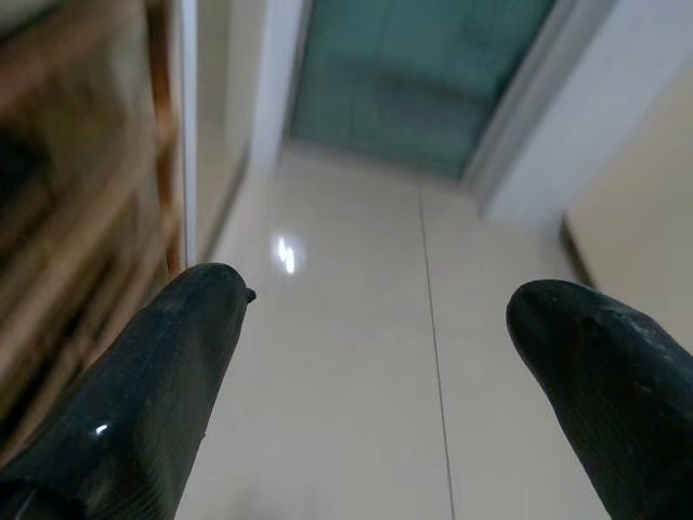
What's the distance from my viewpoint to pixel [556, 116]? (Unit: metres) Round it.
1.04 metres.

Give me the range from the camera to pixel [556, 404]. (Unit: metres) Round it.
0.09 metres.

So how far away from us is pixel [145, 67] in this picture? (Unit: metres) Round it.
0.52 metres.

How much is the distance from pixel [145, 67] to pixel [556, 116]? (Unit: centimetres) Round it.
92 centimetres.

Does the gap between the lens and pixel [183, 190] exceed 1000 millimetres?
No.

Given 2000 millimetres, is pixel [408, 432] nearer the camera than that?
Yes.

